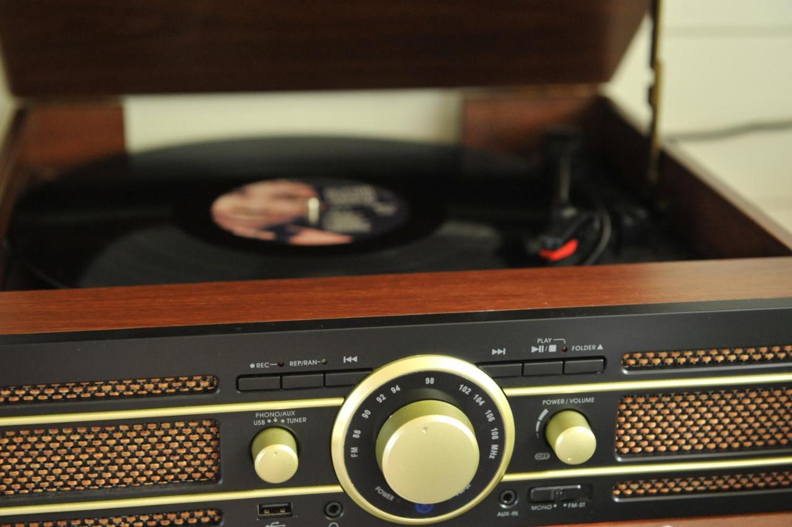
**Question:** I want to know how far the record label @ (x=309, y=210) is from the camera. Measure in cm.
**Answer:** Approximately 68.8 cm

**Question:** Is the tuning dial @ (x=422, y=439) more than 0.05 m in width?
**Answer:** Yes

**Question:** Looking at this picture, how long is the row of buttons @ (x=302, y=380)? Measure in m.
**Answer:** Approximately 0.052 m

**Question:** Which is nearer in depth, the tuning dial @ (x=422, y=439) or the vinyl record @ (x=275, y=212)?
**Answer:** The tuning dial

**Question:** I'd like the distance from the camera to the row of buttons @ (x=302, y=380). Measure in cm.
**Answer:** Approximately 53.7 cm

